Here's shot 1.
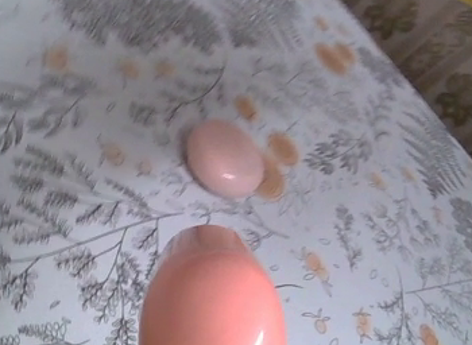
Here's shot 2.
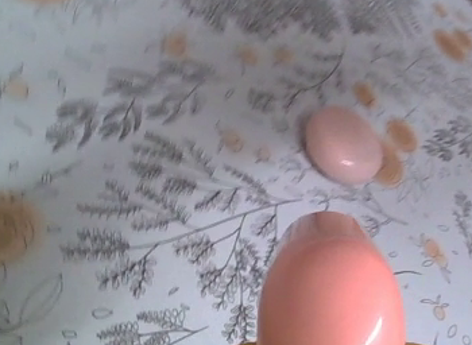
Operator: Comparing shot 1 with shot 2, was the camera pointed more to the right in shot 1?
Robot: yes
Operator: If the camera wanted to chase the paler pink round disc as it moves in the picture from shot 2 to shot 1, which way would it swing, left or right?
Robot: left
